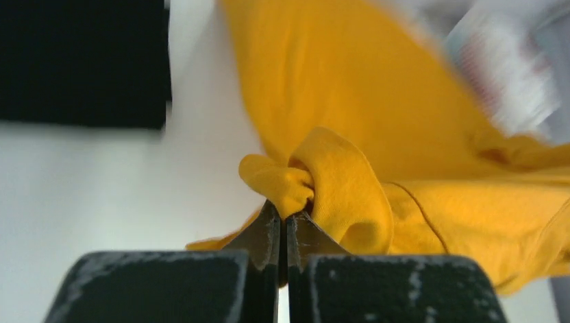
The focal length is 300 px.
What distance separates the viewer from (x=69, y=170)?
1.045ft

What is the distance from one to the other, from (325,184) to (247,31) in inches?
14.06

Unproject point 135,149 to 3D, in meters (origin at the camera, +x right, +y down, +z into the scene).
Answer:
(-0.178, -0.015, 0.352)

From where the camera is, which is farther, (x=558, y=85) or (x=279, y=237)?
(x=558, y=85)

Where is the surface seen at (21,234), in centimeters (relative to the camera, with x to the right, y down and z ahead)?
(-25.9, 7.2, 29.0)

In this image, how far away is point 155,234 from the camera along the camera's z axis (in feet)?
1.121

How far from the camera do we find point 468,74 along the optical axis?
24.56 inches

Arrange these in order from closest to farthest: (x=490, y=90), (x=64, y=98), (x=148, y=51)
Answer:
1. (x=64, y=98)
2. (x=148, y=51)
3. (x=490, y=90)

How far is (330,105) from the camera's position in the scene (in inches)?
15.71

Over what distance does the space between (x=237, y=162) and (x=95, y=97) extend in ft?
0.590

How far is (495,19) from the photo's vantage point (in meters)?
0.666

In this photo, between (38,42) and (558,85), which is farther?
(558,85)

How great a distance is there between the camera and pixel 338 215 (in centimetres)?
12.5

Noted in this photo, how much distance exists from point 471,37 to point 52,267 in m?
0.820

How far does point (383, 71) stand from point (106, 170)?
1.230ft

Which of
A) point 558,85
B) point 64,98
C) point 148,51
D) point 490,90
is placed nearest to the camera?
point 64,98

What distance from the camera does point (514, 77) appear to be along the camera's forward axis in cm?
62.9

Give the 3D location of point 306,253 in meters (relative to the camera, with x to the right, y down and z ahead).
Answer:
(0.006, 0.024, 0.076)

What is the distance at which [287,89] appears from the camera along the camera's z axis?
1.317ft

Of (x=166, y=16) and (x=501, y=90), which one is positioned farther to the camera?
(x=501, y=90)

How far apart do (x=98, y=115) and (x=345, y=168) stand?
30.8 cm

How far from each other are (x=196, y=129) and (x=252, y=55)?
0.128 m

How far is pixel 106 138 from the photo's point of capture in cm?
34.1
